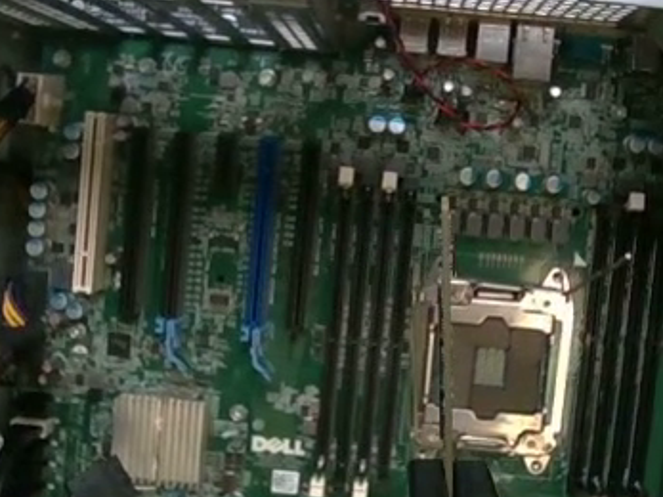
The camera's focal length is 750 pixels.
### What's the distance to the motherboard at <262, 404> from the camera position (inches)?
15.0 inches

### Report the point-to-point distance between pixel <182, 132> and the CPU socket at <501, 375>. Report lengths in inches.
7.7 inches

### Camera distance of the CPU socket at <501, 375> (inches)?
14.5 inches

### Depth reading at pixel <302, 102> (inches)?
14.4 inches

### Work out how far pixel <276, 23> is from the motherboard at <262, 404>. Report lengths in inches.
7.4 inches

